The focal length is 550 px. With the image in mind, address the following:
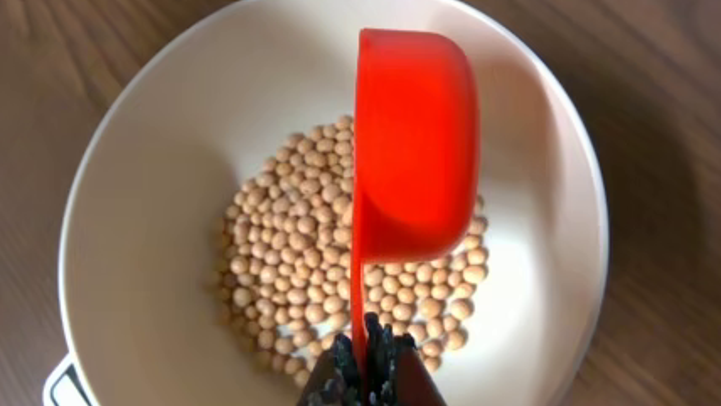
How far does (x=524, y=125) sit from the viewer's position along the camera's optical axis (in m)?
0.17

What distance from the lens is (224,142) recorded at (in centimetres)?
22.8

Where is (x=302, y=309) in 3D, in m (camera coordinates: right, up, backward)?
(-0.023, -0.042, -0.216)

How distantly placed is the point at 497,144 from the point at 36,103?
0.926ft

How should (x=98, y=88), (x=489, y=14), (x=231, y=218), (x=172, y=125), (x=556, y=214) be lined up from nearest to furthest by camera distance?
(x=556, y=214) < (x=172, y=125) < (x=231, y=218) < (x=489, y=14) < (x=98, y=88)

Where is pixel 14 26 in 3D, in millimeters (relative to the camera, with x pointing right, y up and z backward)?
(-226, 116, -349)

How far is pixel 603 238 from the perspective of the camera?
0.467ft

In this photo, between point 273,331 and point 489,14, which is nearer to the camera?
point 273,331

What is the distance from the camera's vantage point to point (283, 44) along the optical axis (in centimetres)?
20.6

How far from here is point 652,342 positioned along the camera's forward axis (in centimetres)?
22.8

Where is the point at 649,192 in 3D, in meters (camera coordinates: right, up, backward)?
(0.129, 0.005, -0.244)

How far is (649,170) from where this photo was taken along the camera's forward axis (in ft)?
0.81

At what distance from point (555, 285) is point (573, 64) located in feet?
0.48

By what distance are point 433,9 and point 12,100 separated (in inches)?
11.23

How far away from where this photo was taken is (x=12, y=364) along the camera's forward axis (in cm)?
28.3

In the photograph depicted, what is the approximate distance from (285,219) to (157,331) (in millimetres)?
64

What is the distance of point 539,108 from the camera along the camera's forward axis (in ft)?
0.54

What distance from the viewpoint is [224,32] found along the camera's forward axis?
194 mm

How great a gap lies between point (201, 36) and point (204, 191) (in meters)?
0.07

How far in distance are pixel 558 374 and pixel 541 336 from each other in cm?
2.2

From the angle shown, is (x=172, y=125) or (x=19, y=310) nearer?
(x=172, y=125)

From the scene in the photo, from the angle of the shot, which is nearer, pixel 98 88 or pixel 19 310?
pixel 19 310

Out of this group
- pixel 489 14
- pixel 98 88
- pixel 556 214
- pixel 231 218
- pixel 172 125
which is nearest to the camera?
pixel 556 214
